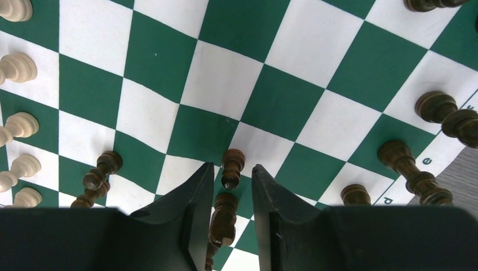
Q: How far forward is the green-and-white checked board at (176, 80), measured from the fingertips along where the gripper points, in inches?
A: 1.2 in
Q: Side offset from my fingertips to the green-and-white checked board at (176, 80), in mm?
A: Left: 30 mm
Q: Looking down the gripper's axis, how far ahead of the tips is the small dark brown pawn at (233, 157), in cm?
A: 0.7 cm
